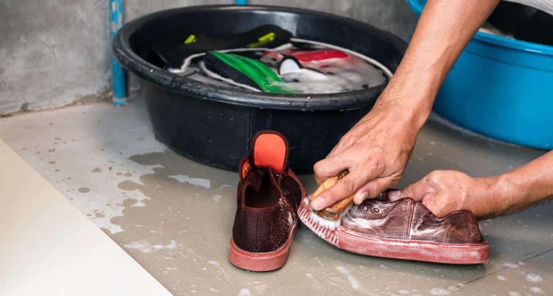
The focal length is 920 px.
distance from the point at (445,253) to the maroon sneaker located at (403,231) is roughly 0.07 m
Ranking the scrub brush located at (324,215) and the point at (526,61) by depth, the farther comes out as the point at (526,61).
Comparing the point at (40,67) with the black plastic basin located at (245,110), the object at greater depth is the point at (40,67).
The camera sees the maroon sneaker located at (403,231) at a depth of 1.37 m.
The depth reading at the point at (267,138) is 1.45 m.
